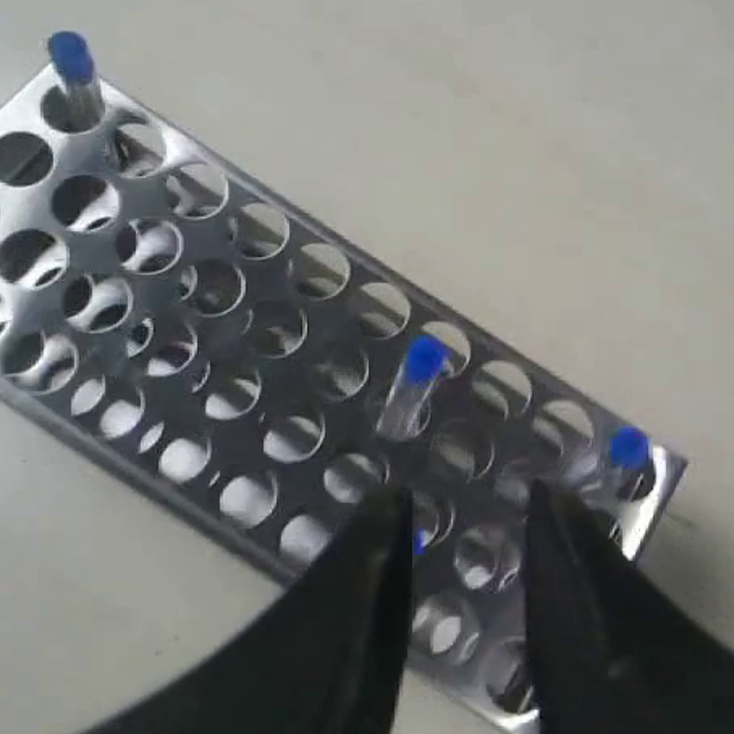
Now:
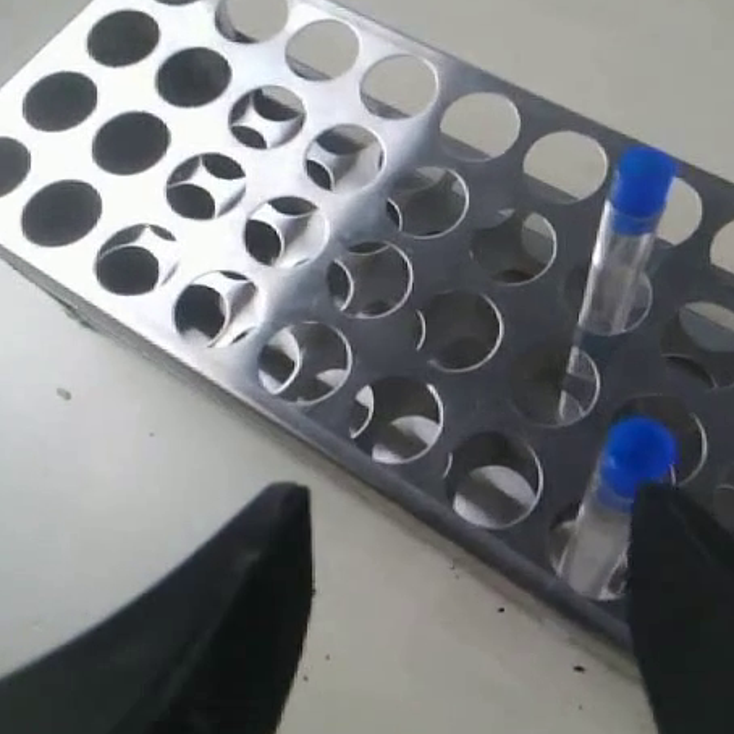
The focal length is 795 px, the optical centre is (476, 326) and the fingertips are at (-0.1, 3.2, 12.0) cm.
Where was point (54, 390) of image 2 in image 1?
out of view
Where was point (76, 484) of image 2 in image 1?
out of view
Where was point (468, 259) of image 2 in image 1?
[303, 376]
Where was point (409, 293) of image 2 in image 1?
[257, 400]
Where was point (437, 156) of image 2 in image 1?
[285, 291]
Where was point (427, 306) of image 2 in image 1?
[269, 408]
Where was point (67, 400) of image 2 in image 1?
out of view
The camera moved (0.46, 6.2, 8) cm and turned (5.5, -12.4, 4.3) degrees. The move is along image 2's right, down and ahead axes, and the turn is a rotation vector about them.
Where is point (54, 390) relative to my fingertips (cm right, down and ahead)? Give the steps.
Same point in image 1: out of view, so can't triangulate
Estimated depth ≈ 28.1 cm
Right of the camera = (x - centre x) × depth / focal length = (54 - 476) × 28.1 / 795 = -14.9 cm
Down from the camera = (y - centre y) × depth / focal length = (390 - 326) × 28.1 / 795 = 2.3 cm
Offset = (right, down, depth) - fingertips = (-14.9, 2.3, 28.1) - (-0.1, 3.2, 12.0) = (-14.8, -0.9, 16.1) cm
Between the fingers? no
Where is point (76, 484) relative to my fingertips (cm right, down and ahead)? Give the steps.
Same point in image 1: out of view, so can't triangulate
Estimated depth ≈ 26.6 cm
Right of the camera ≈ -13.2 cm
Down from the camera ≈ 5.2 cm
Offset = (right, down, depth) - fingertips = (-13.2, 5.2, 26.6) - (-0.1, 3.2, 12.0) = (-13.1, 2.0, 14.6) cm
Between the fingers? no
